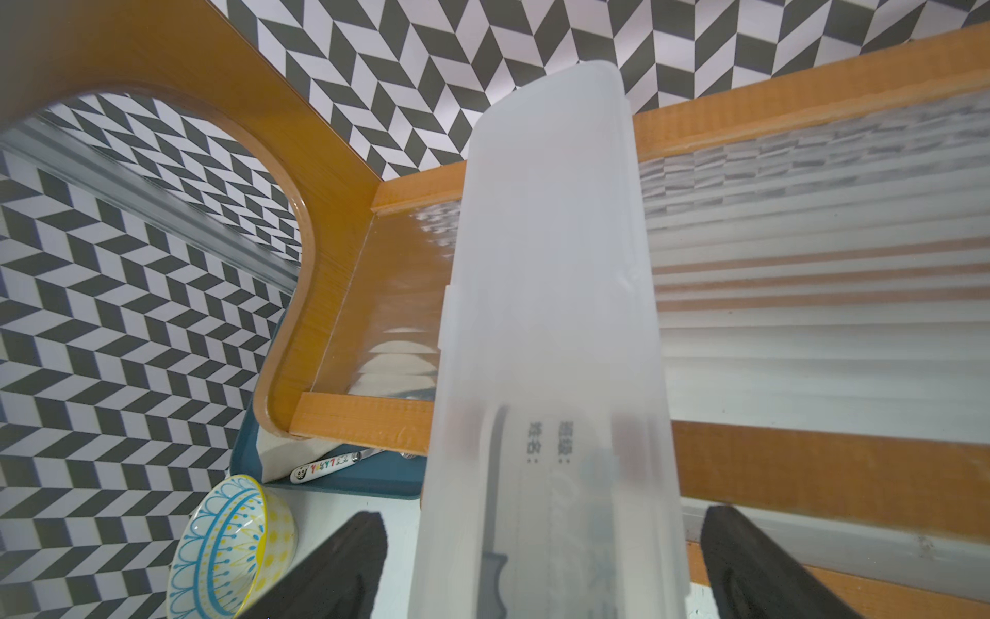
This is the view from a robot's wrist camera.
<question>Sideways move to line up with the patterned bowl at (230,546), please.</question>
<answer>Roughly 0.291 meters left for the patterned bowl at (230,546).</answer>
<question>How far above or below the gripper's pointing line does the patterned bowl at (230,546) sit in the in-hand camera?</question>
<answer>0.263 meters down in the tool frame.</answer>
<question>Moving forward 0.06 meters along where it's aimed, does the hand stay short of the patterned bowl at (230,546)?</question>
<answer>Yes</answer>
